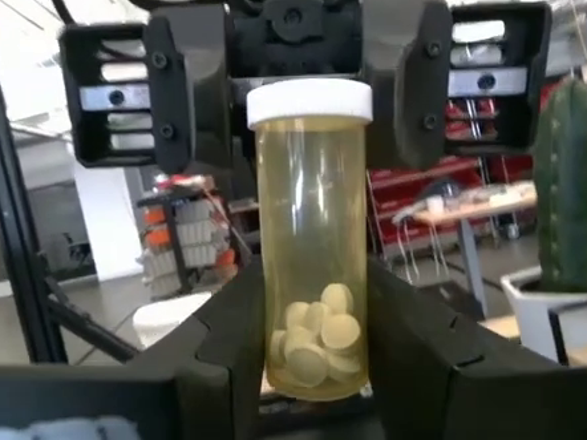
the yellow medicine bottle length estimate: 6.7 cm
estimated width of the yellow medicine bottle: 2.3 cm
